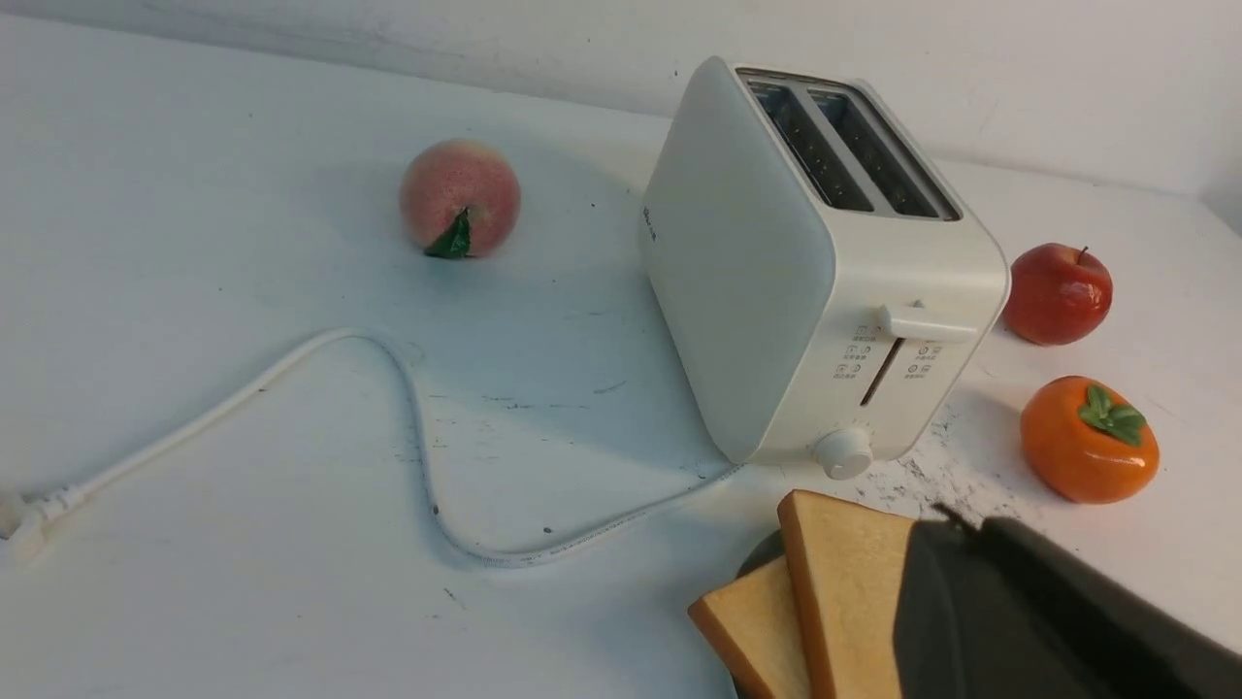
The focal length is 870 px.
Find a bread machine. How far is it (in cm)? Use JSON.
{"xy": [826, 263], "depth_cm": 42.2}
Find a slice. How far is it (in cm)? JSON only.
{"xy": [743, 615], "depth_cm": 40.9}
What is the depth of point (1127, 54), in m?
0.904
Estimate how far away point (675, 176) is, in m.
0.566
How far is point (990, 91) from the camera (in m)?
0.904
